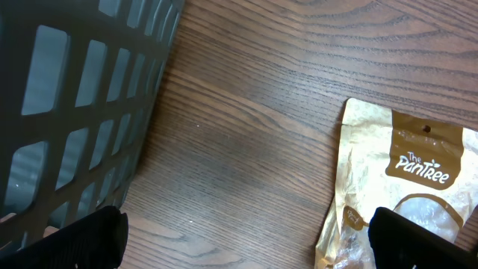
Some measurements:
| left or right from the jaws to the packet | Right. |
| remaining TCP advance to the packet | 12.1 cm. |
